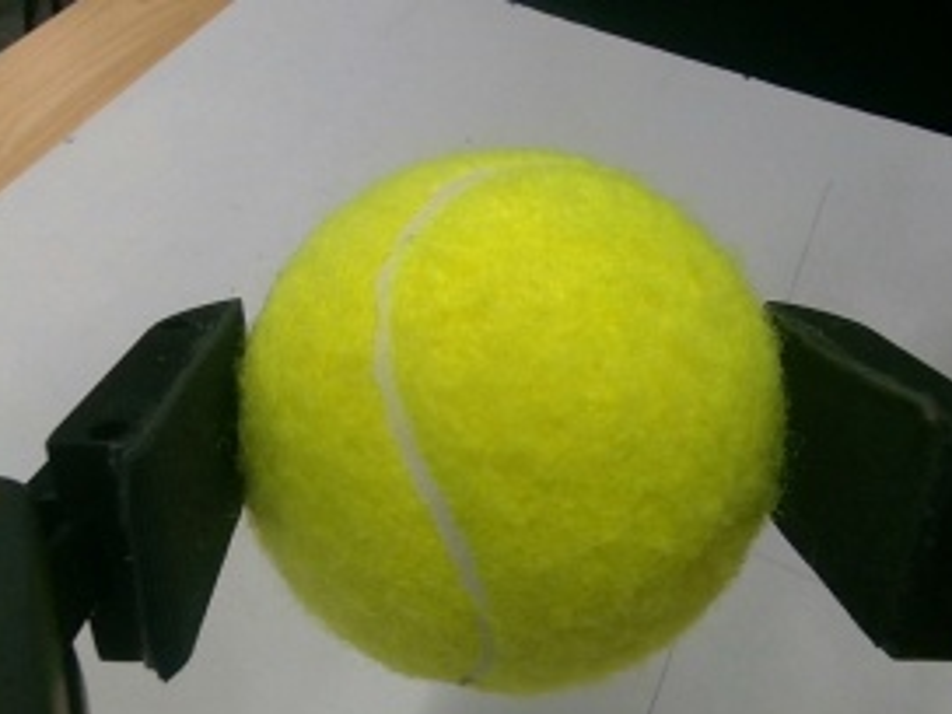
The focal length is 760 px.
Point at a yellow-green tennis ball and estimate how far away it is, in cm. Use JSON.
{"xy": [509, 379], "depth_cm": 7.6}
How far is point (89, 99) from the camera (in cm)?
37.4
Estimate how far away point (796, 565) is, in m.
0.233
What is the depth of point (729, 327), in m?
0.085
